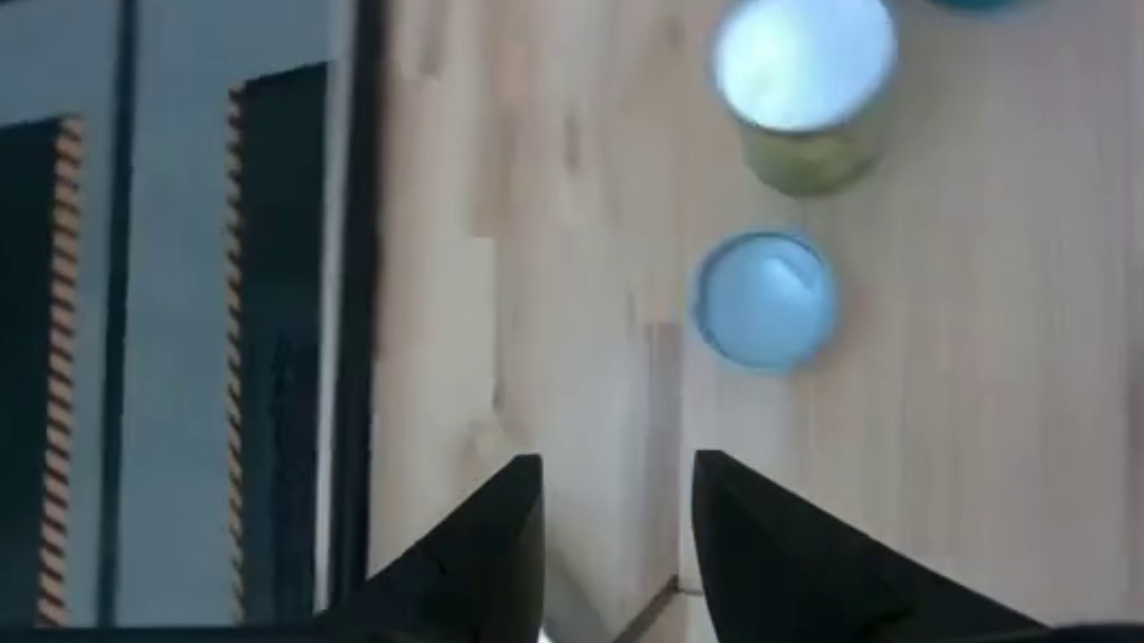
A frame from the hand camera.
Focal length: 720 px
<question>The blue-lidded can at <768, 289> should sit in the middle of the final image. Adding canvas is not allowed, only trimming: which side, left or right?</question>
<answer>Left.</answer>
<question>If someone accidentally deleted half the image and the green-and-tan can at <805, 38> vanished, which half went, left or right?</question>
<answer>Right.</answer>
